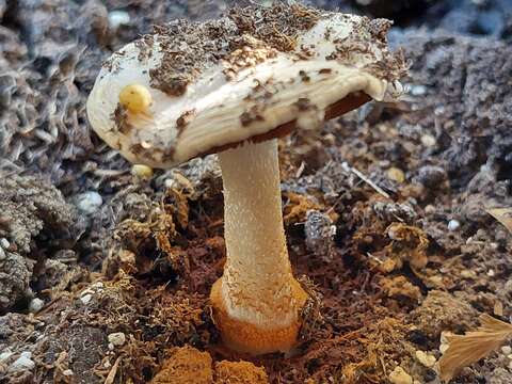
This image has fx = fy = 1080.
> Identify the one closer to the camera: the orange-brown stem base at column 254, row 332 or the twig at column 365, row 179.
The closer one is the orange-brown stem base.
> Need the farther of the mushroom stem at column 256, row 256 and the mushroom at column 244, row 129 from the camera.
The mushroom stem is deeper.
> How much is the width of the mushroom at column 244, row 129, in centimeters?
6.8 centimeters wide.
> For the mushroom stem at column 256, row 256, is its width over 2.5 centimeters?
no
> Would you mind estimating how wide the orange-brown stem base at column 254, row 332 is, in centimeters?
2.0 centimeters wide.
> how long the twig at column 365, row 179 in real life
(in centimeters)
It measures roughly 1.7 centimeters.
